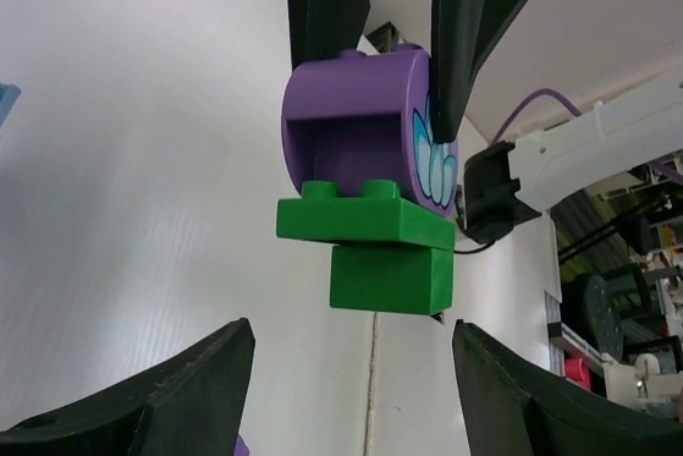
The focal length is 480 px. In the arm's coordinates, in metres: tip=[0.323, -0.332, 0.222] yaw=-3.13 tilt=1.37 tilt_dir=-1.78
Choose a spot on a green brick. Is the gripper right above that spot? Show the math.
Green brick: at (401, 279)
Where the gripper would land: (350, 332)
Offset right in the image ≈ -0.010 m (as if seen from straight overhead; perspective puts the point's pixel right of the landing spot)
Offset up in the image ≈ 0.007 m
Image right, in the arm's axes = (cos(yaw), sin(yaw)) = (cos(-3.13), sin(-3.13)) = (-1.000, -0.012)
Image up, in the arm's axes = (-sin(yaw), cos(yaw)) = (0.012, -1.000)
Move = offset right × image right + offset up × image up = -0.010 × (-1.000, -0.012) + 0.007 × (0.012, -1.000) = (0.010, -0.007) m
New position = tip + move = (0.323, -0.332) + (0.010, -0.007) = (0.333, -0.339) m
Length of the move = √(0.010² + (-0.007)²) = 0.012 m
Lined up (within 0.02 m)? 0.012 < 0.02, so yes
